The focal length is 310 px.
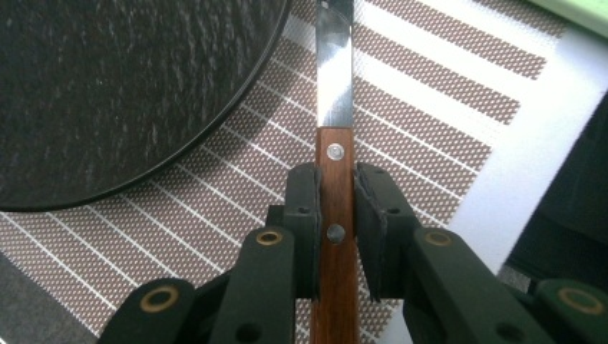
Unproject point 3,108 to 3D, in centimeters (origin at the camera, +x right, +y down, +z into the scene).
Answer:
(-13.3, -2.8, 13.7)

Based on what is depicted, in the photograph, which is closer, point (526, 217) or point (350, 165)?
point (350, 165)

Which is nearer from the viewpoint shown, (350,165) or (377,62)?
(350,165)

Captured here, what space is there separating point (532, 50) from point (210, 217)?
0.508ft

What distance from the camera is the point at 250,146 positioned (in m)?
0.14

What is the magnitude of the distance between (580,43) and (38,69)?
23.8cm

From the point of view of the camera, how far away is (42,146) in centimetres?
12.9

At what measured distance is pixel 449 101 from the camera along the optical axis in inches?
5.18

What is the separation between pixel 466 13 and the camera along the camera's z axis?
136 millimetres

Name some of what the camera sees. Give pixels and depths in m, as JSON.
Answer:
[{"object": "knife", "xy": [334, 92], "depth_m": 0.101}, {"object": "dark textured plate", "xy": [108, 86], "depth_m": 0.137}]

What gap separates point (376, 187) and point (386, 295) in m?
0.03

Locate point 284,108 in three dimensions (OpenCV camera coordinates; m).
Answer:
(-0.009, -0.029, 0.139)

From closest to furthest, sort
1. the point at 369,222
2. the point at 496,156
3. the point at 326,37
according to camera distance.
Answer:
the point at 369,222
the point at 326,37
the point at 496,156

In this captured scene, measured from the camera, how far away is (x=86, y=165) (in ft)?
0.40

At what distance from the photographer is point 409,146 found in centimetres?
13.1

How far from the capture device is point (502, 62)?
131mm

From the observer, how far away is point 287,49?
0.469 ft

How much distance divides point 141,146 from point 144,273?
0.06 m
